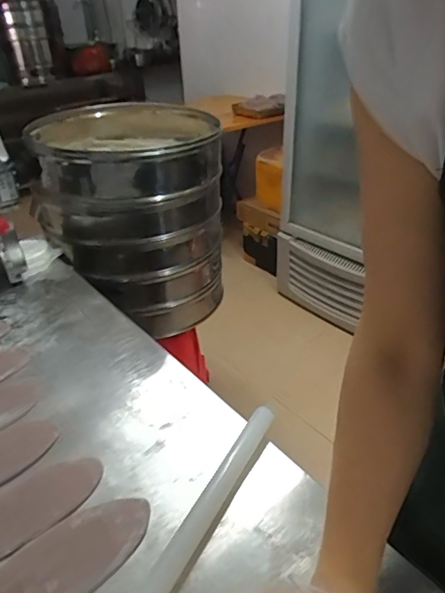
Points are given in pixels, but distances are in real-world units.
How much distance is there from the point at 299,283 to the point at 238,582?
1829 mm

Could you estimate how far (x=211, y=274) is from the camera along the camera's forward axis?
134.3 cm

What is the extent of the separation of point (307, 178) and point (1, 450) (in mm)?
1639

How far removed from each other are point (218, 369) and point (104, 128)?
3.871 ft

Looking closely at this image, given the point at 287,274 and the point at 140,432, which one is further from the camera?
the point at 287,274

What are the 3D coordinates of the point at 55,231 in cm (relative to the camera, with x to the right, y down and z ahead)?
(-42.8, -16.6, 121.3)

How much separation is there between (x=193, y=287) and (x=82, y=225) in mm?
342

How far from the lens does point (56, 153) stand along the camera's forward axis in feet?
3.478

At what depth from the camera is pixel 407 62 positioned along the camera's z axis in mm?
247

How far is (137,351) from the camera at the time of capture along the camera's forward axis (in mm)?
763

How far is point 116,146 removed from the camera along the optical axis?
1.340 metres

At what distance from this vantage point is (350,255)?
211.4 cm

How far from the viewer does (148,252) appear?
119.0cm

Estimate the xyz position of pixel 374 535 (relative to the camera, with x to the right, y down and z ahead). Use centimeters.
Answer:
(12.1, 19.0, 37.0)

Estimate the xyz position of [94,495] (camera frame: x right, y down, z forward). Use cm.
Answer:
(-14.8, 23.0, 53.4)

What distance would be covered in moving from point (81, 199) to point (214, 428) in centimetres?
74.4

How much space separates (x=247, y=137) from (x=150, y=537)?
230.7cm

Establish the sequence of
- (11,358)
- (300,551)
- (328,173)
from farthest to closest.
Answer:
1. (328,173)
2. (11,358)
3. (300,551)

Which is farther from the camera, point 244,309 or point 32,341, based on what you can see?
point 244,309

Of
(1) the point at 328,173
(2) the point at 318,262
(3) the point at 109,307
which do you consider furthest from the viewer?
(2) the point at 318,262

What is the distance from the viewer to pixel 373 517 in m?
0.370

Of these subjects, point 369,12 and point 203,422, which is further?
point 203,422

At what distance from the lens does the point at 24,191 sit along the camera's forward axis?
113.9cm
